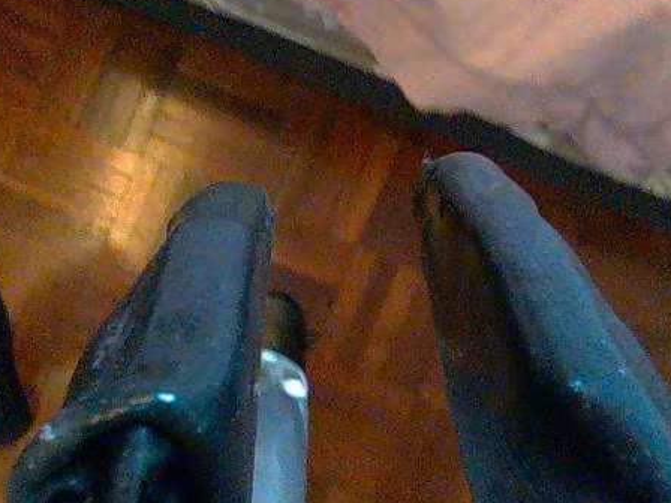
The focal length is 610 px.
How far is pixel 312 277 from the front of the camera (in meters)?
0.663

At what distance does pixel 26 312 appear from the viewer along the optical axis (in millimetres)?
639

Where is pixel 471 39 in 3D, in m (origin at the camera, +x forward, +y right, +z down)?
(0.359, 0.082, -0.129)

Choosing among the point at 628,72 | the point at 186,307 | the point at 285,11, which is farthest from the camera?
the point at 285,11

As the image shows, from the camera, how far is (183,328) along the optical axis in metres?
0.060

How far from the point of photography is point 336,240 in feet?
2.174

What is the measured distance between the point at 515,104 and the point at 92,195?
0.449 metres

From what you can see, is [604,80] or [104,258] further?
[104,258]

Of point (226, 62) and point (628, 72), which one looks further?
point (226, 62)

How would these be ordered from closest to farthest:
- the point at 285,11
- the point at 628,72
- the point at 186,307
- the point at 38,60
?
the point at 186,307, the point at 628,72, the point at 285,11, the point at 38,60

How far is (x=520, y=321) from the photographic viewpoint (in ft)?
0.203

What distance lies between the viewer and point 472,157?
91mm

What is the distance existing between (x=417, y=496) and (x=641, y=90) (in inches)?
19.85

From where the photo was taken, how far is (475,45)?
0.365 meters

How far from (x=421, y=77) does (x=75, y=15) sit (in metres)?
0.416

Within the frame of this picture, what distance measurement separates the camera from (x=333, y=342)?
0.668 meters

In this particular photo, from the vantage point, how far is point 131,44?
635mm

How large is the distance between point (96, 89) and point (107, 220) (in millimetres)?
142

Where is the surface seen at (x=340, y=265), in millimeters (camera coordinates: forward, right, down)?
(665, 4, 15)

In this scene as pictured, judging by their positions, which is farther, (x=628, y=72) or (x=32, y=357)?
(x=32, y=357)

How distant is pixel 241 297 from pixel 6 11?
707 millimetres

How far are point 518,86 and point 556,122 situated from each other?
55 mm

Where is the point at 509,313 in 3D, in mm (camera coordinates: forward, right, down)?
(63, 18, 7)
